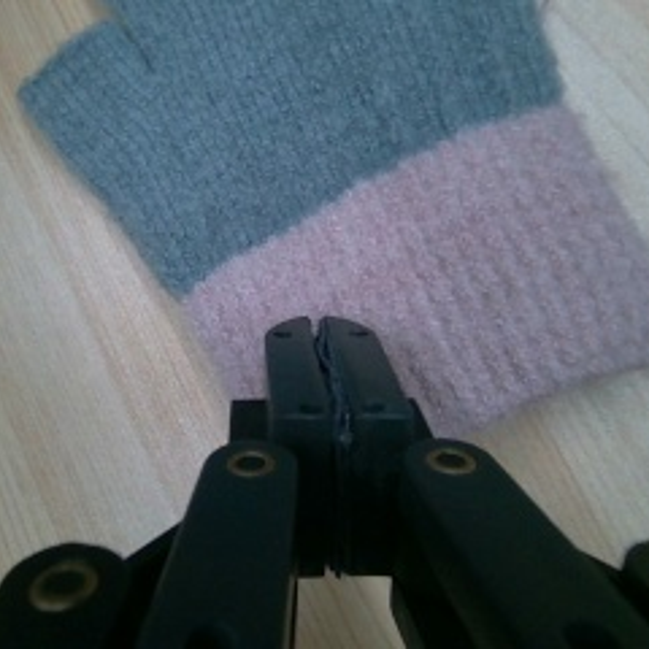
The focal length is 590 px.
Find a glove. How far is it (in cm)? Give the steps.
Location: (328, 147)
Edges: (164, 282), (558, 98)
Size in pixels = √((558 − 164)² + (282 − 98)²) = 435 px
True size ≈ 9.0 cm
Distance = focal length × true size ÷ size in pixels = 590 × 9.0 ÷ 435 = 12.2 cm
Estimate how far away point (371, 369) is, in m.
0.085
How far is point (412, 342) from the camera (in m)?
0.098
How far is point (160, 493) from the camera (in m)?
0.127
